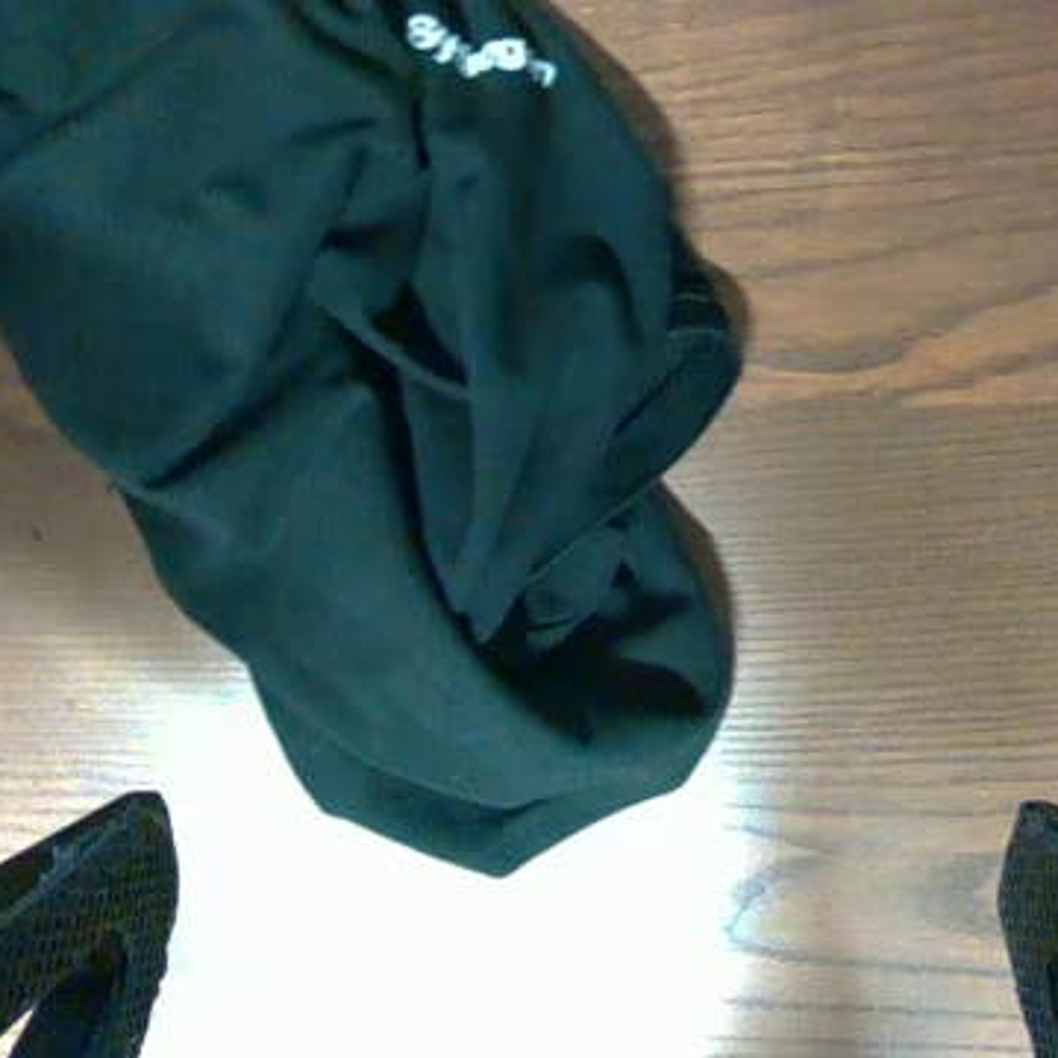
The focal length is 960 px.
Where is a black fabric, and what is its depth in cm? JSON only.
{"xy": [357, 312], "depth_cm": 31.2}
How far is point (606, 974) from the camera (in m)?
0.403
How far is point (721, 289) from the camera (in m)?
0.344
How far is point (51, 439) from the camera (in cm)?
36.7
